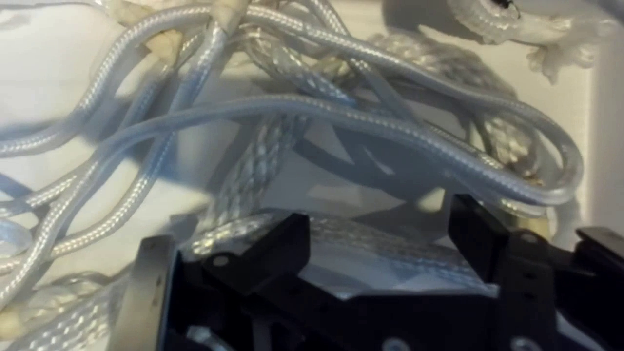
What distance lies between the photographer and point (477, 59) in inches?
6.98

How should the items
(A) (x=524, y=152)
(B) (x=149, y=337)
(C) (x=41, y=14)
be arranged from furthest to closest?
(A) (x=524, y=152), (C) (x=41, y=14), (B) (x=149, y=337)

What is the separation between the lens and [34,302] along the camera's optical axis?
158mm

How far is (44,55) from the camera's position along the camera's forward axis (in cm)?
15.4

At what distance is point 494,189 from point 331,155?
0.075m

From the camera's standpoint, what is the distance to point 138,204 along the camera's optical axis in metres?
0.164

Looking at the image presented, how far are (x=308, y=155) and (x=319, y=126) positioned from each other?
1.5cm

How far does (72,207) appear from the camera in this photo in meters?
0.156

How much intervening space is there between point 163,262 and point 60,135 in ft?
0.294

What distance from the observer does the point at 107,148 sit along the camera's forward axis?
153 mm

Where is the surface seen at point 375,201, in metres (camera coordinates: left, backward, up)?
(-0.033, -0.184, -0.013)

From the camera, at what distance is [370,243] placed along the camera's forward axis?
6.57 inches

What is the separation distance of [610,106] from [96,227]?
261 mm

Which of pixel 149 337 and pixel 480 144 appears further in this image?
pixel 480 144

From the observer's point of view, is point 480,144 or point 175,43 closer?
point 175,43

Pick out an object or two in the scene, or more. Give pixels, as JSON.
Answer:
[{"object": "thick rope", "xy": [360, 236]}]

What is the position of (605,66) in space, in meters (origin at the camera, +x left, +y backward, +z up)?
(-0.156, -0.190, 0.058)

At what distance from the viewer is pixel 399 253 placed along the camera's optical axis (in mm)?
166
